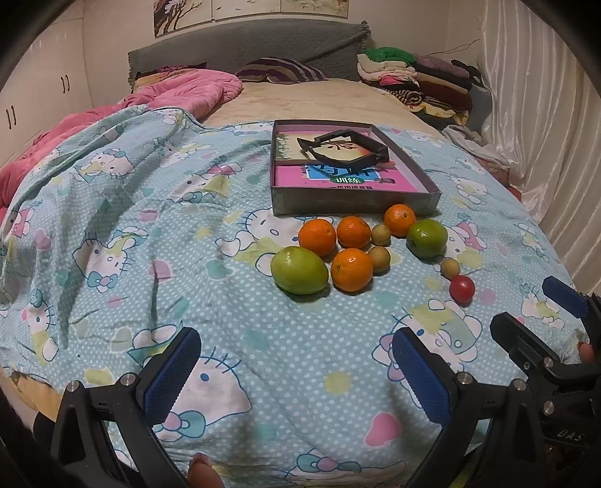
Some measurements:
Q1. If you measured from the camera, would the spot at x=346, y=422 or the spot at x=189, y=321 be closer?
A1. spot at x=346, y=422

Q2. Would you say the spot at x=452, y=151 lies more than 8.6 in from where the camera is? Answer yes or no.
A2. Yes

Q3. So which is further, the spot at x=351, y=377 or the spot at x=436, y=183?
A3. spot at x=436, y=183

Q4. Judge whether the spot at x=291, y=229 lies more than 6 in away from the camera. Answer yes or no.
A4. Yes

